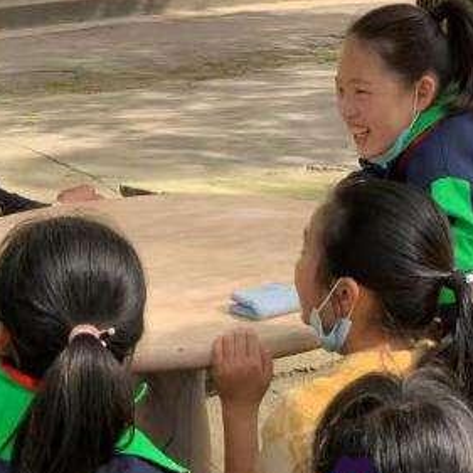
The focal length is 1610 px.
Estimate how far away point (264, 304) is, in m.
2.965
